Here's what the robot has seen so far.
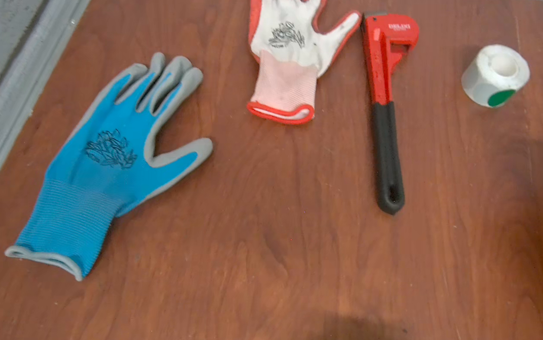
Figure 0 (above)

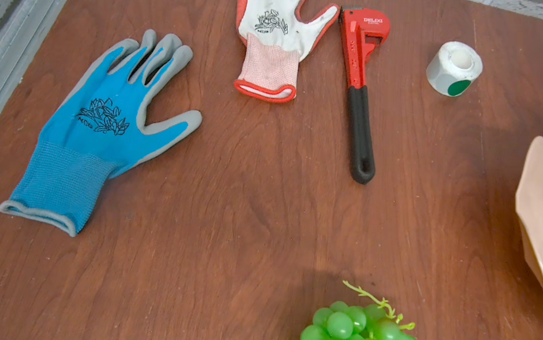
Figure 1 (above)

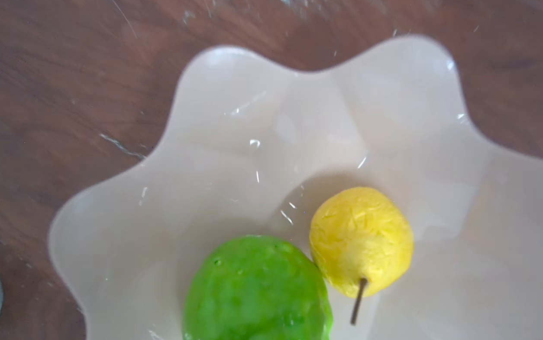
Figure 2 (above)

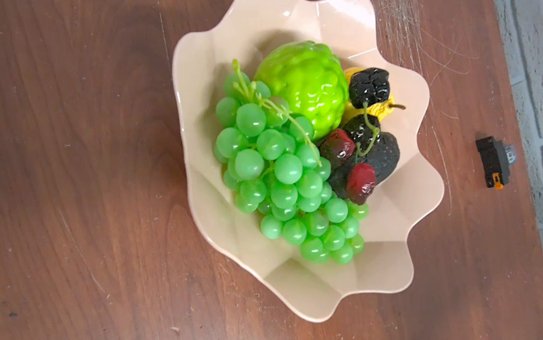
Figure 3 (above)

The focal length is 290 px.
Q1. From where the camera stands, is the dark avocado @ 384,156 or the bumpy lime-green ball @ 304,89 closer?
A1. bumpy lime-green ball

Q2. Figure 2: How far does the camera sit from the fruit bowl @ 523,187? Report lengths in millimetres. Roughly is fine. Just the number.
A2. 133

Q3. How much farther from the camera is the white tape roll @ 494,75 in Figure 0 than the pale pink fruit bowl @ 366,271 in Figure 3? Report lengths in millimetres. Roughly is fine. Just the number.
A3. 60

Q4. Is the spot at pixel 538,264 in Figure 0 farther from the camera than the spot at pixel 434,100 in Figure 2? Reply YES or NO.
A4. YES

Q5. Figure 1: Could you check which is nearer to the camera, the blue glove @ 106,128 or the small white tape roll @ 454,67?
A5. blue glove

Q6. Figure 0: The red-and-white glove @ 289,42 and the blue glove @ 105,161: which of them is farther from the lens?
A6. red-and-white glove

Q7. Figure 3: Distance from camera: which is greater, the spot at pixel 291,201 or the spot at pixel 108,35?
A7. spot at pixel 108,35

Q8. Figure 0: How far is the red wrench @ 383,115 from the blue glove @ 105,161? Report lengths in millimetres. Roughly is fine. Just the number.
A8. 271

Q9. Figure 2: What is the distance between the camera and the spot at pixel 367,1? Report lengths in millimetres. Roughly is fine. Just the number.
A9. 213

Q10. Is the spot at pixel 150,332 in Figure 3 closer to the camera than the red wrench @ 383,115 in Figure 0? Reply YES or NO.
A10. YES

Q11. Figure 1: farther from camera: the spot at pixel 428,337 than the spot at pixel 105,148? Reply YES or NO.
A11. NO

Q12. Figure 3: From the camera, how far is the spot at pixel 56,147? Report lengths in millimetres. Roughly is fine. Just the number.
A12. 202

